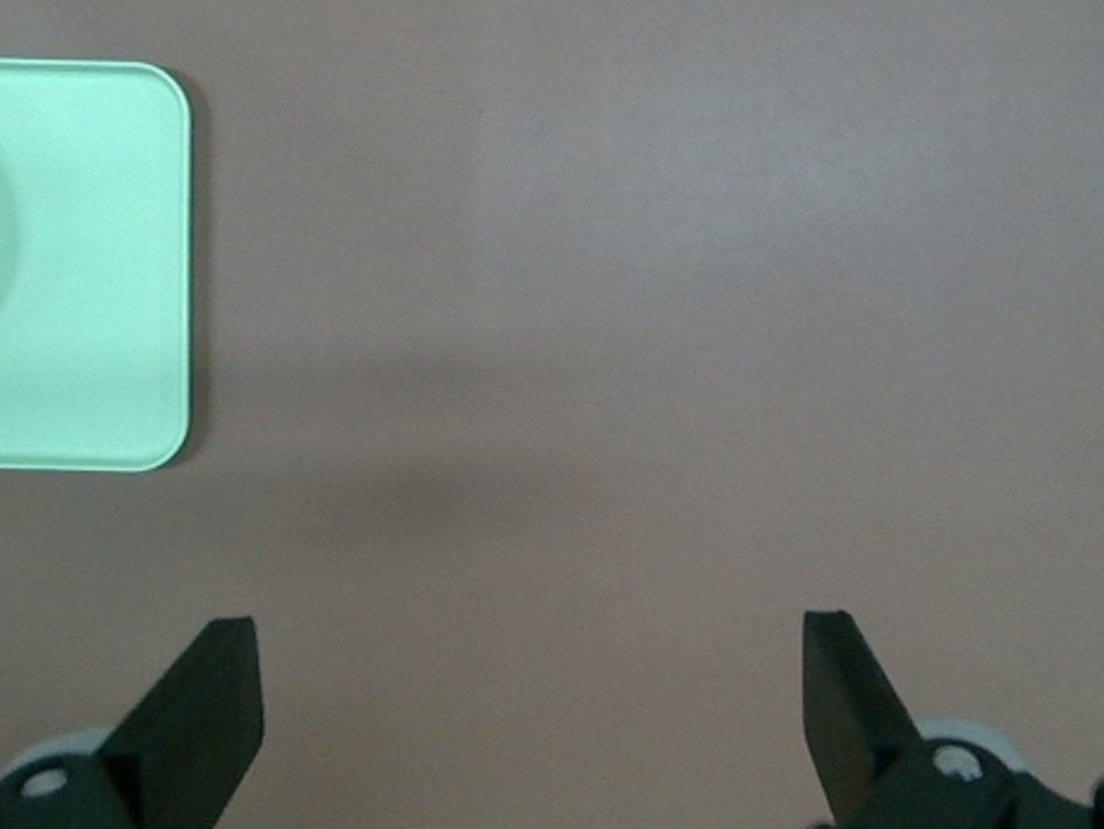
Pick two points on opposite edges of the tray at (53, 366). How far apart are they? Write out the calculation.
Physical span ≈ 26.7 cm
Edges: (7, 60), (7, 467)
Span in pixels = 467 - 60 = 407 px
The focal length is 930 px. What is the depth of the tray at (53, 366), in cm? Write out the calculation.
Depth = focal length · physical span / span in pixels = 930 · 26.7 / 407 = 61.0 cm
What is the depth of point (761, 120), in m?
0.605
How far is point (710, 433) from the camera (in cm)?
61.6
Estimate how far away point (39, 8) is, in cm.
59.5
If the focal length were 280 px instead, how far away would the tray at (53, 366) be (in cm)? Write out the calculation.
Depth = focal length · physical span / span in pixels = 280 · 26.7 / 407 = 18.4 cm
